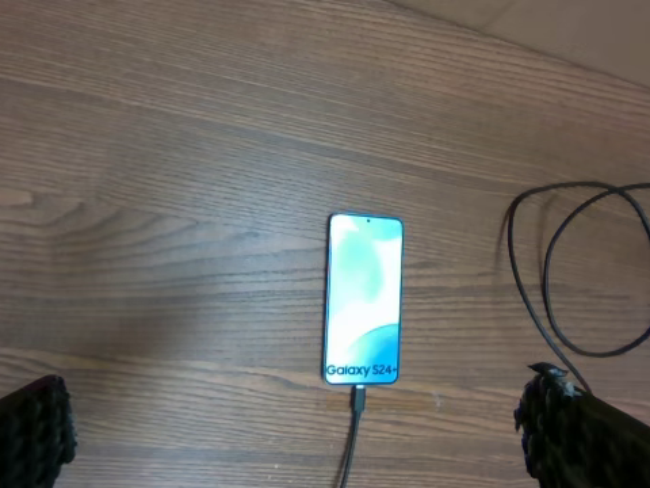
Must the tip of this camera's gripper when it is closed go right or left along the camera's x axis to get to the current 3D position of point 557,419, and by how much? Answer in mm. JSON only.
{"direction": "right", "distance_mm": 51}

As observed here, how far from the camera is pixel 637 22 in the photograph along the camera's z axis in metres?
0.46

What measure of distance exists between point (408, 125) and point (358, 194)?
9.2 centimetres

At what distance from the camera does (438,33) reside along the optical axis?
47.5 centimetres

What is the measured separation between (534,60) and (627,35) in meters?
0.09

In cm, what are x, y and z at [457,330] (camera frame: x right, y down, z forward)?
(13.3, 8.7, 46.1)

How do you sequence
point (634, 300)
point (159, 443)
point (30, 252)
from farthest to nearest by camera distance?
1. point (634, 300)
2. point (159, 443)
3. point (30, 252)

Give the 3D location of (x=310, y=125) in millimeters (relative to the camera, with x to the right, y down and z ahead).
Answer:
(-14, -112, 418)

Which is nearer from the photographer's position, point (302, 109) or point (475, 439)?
point (302, 109)

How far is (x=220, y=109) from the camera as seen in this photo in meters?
0.39

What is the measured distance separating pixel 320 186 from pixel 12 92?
269mm

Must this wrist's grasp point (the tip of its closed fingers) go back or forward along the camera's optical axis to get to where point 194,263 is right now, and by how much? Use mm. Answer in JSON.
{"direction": "forward", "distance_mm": 277}

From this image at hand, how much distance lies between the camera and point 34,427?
0.257 ft

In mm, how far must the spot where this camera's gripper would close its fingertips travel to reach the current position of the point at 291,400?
320

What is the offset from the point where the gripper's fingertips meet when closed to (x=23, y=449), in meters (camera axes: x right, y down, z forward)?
(-0.046, 0.004, -0.019)

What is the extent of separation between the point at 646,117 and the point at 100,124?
623 millimetres

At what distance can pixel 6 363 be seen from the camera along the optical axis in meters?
0.32

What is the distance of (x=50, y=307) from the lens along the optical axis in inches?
12.98

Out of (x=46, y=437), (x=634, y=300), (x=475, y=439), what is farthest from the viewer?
(x=634, y=300)

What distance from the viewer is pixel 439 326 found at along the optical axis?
0.45 m

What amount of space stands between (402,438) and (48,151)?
0.41 m

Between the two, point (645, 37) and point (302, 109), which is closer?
point (302, 109)

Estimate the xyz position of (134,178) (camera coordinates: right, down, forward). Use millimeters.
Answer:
(-161, -56, 358)

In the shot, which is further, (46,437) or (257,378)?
(257,378)

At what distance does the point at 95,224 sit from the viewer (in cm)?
34.5

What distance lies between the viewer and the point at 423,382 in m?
0.44

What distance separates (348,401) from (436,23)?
1.300ft
